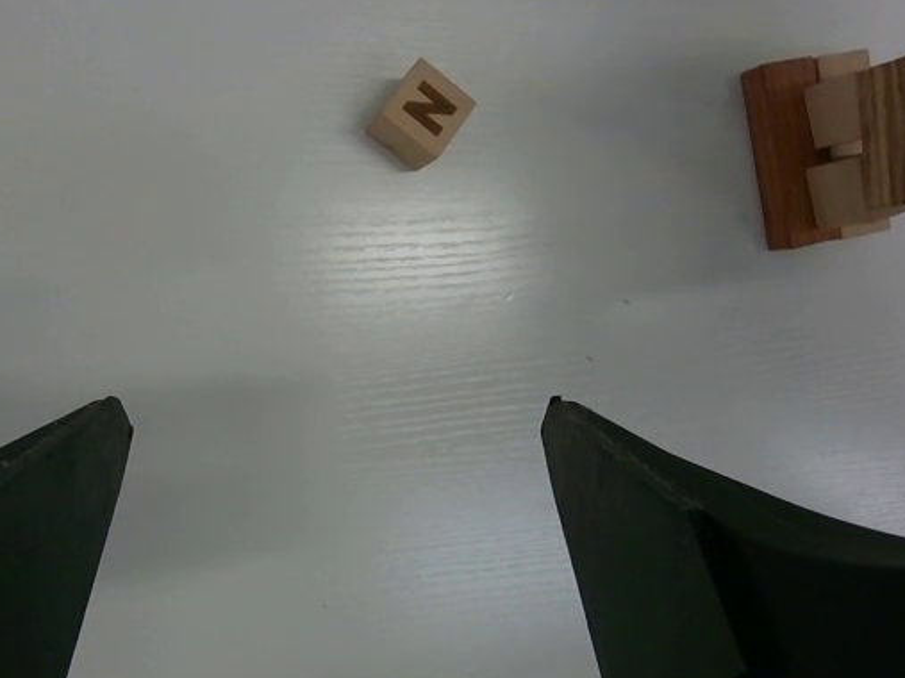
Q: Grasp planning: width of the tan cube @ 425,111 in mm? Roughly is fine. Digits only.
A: 29
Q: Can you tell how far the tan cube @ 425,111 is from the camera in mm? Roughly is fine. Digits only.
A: 282
